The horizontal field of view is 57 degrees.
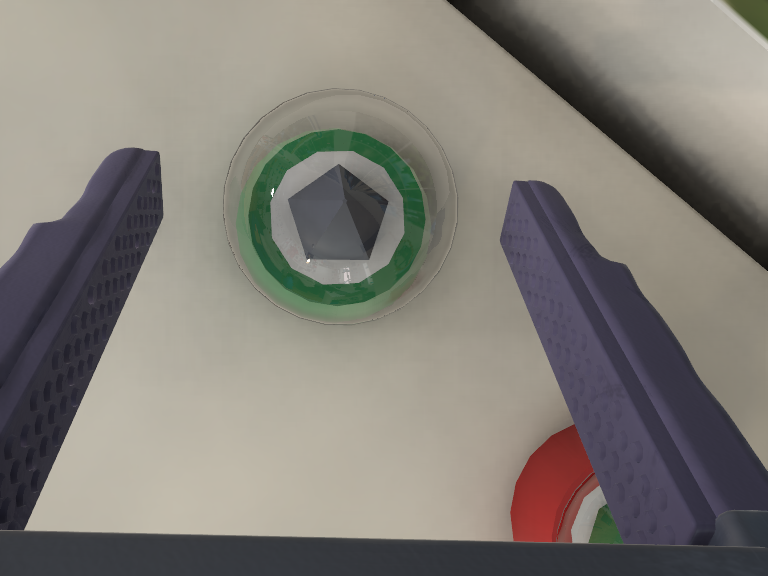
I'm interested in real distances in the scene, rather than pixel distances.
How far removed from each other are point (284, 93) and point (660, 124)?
0.365ft

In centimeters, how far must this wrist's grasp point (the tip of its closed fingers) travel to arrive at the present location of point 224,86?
5.3

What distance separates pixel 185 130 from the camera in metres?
0.19

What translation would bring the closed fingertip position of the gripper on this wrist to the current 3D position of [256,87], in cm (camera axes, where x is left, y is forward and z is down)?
(2.4, 2.6, -3.4)

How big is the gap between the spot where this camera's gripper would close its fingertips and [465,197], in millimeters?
47

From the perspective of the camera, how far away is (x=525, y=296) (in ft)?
0.49

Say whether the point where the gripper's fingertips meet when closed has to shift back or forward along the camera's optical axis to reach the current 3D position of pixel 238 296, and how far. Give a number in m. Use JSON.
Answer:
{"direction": "forward", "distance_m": 0.025}

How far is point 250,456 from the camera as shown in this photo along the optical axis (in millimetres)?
192

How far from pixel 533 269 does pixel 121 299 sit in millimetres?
82

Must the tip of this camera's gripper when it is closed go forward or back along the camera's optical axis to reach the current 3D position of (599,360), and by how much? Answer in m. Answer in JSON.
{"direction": "back", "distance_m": 0.054}

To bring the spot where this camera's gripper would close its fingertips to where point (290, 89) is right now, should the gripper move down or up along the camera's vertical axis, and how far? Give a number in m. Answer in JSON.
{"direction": "up", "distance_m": 0.033}

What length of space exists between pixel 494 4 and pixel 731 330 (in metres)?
0.12

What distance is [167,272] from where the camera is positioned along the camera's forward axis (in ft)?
0.62

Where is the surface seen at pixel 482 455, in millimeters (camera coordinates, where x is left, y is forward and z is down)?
(-28, 199, 47)

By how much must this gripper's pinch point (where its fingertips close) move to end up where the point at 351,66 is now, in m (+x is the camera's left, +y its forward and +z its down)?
(-0.002, 0.029, -0.040)

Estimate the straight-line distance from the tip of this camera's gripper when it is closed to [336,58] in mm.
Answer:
51

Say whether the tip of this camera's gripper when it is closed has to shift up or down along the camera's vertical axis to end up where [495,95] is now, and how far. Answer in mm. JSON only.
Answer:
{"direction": "up", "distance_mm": 33}

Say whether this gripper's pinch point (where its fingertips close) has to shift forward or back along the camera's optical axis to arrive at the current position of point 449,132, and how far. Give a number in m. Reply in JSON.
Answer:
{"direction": "forward", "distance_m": 0.032}

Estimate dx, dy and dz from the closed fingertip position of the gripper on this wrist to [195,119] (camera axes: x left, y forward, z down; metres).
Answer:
(0.040, 0.024, -0.024)

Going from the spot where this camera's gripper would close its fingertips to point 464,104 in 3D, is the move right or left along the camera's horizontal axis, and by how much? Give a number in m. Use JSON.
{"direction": "right", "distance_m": 0.034}
